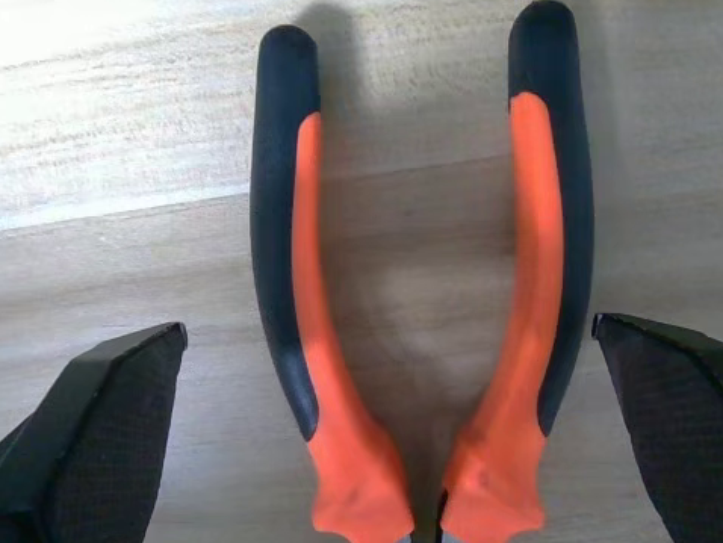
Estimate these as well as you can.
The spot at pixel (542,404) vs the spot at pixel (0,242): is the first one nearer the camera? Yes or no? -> Yes
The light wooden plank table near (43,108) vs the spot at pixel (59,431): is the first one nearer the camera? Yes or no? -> No
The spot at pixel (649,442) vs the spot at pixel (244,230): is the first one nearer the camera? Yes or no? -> Yes
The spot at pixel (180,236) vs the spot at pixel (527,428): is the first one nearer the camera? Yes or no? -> No
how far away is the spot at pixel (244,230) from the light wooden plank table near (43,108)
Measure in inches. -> 2.1 inches
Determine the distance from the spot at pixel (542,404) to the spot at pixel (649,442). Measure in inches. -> 1.0 inches
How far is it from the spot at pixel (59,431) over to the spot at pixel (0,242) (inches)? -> 3.6 inches
